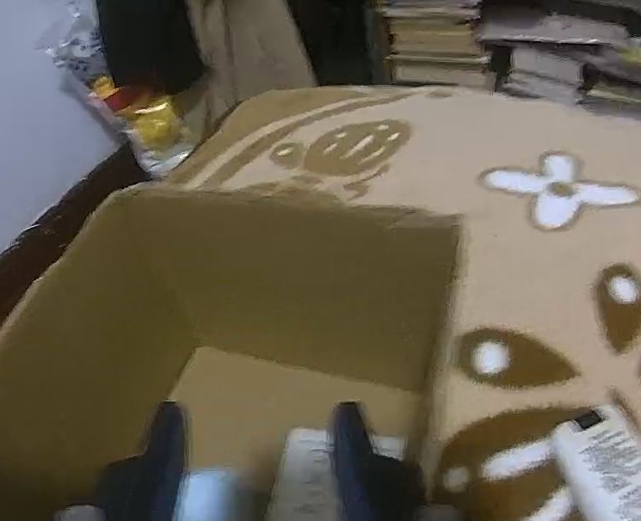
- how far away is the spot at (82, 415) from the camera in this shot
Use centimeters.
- Around 20.0 cm.
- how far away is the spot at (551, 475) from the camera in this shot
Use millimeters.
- Depth: 205 mm.
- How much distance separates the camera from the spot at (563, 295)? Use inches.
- Its depth is about 10.7 in.
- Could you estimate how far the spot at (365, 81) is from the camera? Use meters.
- 1.131 m from the camera.
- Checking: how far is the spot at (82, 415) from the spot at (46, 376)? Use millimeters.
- About 29 mm apart.
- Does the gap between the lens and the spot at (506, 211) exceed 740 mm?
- No.
